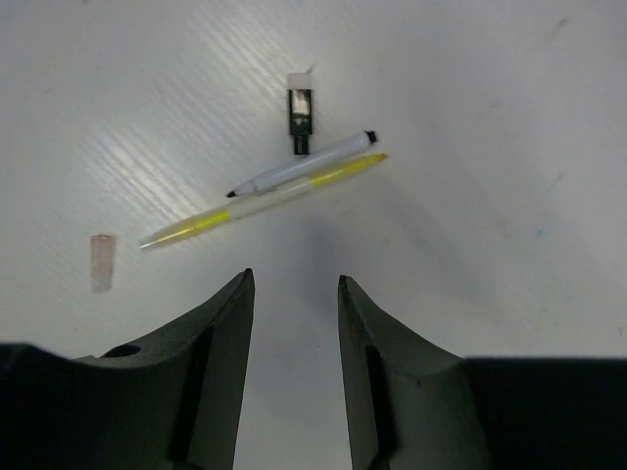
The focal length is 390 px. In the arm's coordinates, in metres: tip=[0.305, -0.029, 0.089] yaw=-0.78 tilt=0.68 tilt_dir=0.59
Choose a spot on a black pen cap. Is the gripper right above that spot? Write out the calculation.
Black pen cap: pixel (300, 117)
Where the gripper would land: (281, 238)
Gap right in the picture ≈ 0.010 m
Gap up in the picture ≈ 0.069 m
Picture right, in the arm's axes = (cos(yaw), sin(yaw)) = (cos(-0.78), sin(-0.78)) = (0.711, -0.703)
Picture up, in the arm's axes = (-sin(yaw), cos(yaw)) = (0.703, 0.711)
Move = gap right * picture right + gap up * picture up = 0.010 * (0.711, -0.703) + 0.069 * (0.703, 0.711) = (0.056, 0.042) m
Target = tip + move = (0.305, -0.029) + (0.056, 0.042) = (0.361, 0.013) m
Length of the move = sqrt(0.056^2 + 0.042^2) = 0.070 m
Lined up (within 0.02 m)? 0.070 >= 0.02, so no
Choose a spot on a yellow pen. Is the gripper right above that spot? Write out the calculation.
Yellow pen: pixel (265, 199)
Where the gripper would land: (281, 238)
Gap right in the picture ≈ -0.010 m
Gap up in the picture ≈ 0.024 m
Picture right, in the arm's axes = (cos(yaw), sin(yaw)) = (cos(-0.78), sin(-0.78)) = (0.711, -0.703)
Picture up, in the arm's axes = (-sin(yaw), cos(yaw)) = (0.703, 0.711)
Move = gap right * picture right + gap up * picture up = -0.010 * (0.711, -0.703) + 0.024 * (0.703, 0.711) = (0.010, 0.024) m
Target = tip + move = (0.305, -0.029) + (0.010, 0.024) = (0.315, -0.005) m
Length of the move = sqrt(0.010^2 + 0.024^2) = 0.026 m
Lined up (within 0.02 m)? 0.026 >= 0.02, so no
